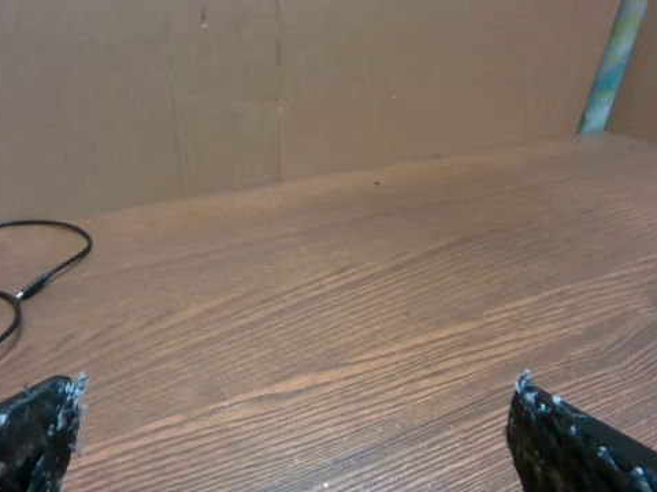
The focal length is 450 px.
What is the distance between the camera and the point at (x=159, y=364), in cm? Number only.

33.3

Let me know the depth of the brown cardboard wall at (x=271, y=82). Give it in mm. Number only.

597

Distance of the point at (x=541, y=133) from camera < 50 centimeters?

no

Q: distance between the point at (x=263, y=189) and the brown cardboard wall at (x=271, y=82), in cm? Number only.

14.8

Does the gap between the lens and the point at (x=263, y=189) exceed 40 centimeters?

yes

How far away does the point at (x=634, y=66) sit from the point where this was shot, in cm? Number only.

91.6

